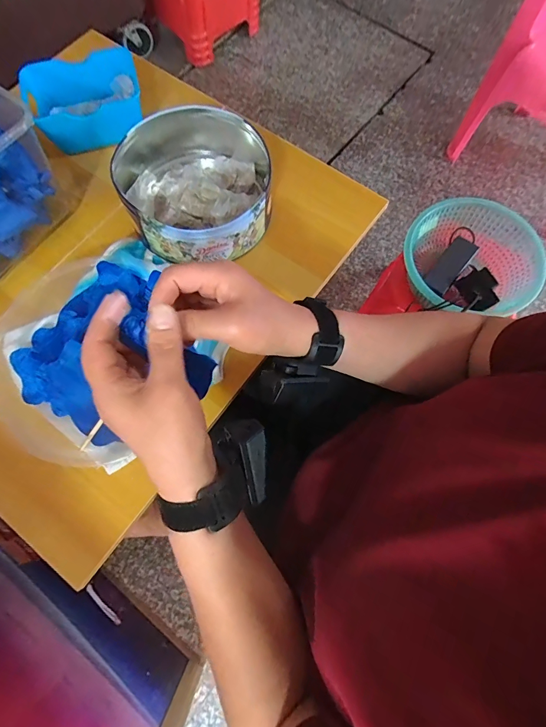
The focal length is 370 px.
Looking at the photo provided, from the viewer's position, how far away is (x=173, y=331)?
0.866 feet

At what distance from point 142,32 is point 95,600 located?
4.884 feet

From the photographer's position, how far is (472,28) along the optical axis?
49.97 inches

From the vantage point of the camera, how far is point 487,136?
3.666 feet

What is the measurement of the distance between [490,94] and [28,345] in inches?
44.70

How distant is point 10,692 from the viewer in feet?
1.383

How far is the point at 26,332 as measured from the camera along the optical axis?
443 mm

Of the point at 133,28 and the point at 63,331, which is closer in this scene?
the point at 63,331

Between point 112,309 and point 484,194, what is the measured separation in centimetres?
117.0

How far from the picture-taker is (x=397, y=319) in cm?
37.0

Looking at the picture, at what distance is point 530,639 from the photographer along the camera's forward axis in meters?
0.163

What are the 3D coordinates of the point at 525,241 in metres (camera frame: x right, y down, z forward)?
(0.447, -0.216, 0.655)

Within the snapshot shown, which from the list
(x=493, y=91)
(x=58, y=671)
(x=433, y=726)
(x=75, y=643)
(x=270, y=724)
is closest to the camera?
(x=433, y=726)

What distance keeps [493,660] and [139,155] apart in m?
0.607

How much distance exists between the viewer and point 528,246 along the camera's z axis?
649 mm

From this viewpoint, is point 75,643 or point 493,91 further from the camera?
point 493,91

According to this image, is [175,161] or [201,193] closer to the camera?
[201,193]

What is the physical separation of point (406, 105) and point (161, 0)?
2.599 ft

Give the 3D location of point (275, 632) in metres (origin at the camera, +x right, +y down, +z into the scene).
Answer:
(0.002, 0.204, 0.281)

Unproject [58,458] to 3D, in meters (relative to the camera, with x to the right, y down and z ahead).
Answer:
(-0.234, 0.103, 0.405)

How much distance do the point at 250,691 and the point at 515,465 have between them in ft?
0.767

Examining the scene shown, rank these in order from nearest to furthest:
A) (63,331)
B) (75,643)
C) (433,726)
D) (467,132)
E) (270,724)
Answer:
(433,726)
(270,724)
(63,331)
(75,643)
(467,132)

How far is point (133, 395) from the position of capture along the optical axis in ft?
0.825
